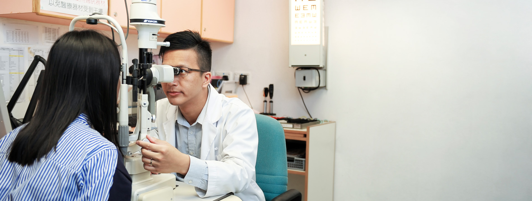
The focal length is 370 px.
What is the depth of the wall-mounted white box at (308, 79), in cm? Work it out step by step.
Endpoints: (295, 78), (326, 78)
Physical span ≈ 23.2 cm
Span in the image = 326 - 295 = 31 px
Distance from the camera = focal length × physical span / span in the image = 370 × 23.2 / 31 = 276.9 cm
